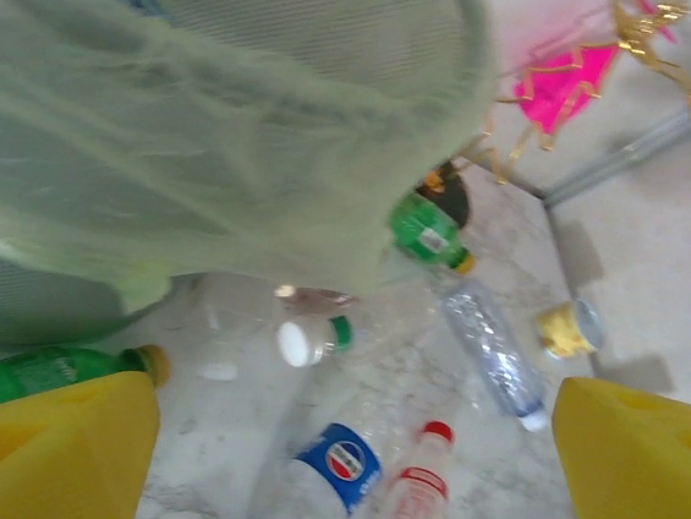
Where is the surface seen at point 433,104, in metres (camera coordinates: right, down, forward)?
(0.027, -0.048, 0.147)

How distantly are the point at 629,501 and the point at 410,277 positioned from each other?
0.488m

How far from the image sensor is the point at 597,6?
568mm

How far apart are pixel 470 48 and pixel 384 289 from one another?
34.8 centimetres

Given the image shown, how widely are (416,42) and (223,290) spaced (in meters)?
0.212

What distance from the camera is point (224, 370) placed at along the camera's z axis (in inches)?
13.09

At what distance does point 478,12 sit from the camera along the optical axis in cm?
20.8

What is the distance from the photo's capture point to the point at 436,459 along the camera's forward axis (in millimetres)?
422

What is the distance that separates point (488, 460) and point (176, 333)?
1.175ft

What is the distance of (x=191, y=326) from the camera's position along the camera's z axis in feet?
1.155

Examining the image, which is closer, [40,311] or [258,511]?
[40,311]

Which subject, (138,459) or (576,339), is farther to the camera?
(576,339)

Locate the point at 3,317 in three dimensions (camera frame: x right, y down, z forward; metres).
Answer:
(-0.174, 0.029, 0.243)

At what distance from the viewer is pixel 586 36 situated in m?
0.593

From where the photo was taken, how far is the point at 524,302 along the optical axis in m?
0.697

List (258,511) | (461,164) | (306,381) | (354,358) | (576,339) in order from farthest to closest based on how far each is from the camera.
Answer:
1. (461,164)
2. (576,339)
3. (354,358)
4. (306,381)
5. (258,511)

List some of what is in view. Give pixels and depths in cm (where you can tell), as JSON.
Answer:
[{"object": "bin wall", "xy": [266, 118]}, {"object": "green bottle", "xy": [36, 375], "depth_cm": 24.5}]

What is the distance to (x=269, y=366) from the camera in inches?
15.60
